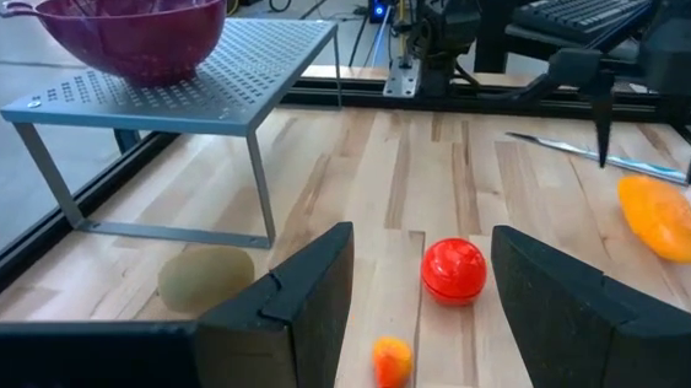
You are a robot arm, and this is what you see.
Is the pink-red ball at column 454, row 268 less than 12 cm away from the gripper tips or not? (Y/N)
N
